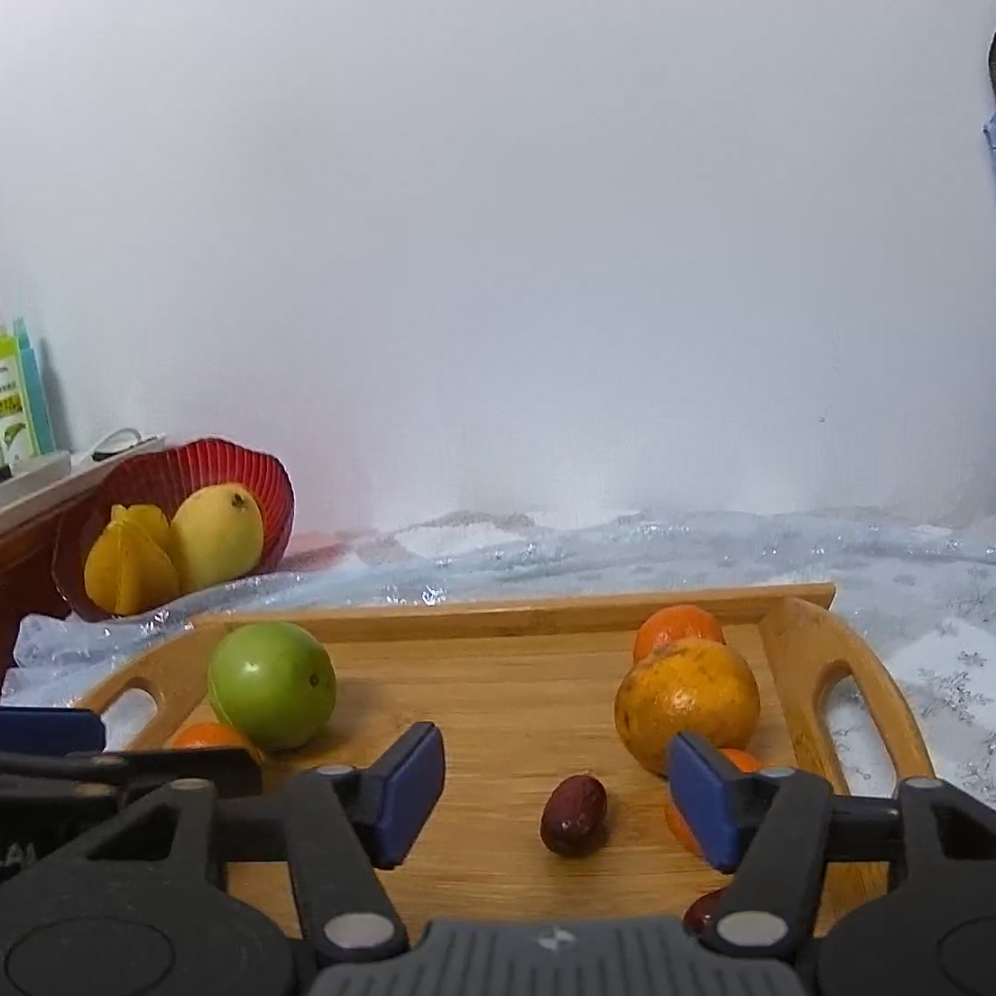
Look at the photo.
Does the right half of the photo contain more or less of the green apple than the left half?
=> less
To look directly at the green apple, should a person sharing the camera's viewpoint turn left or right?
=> left
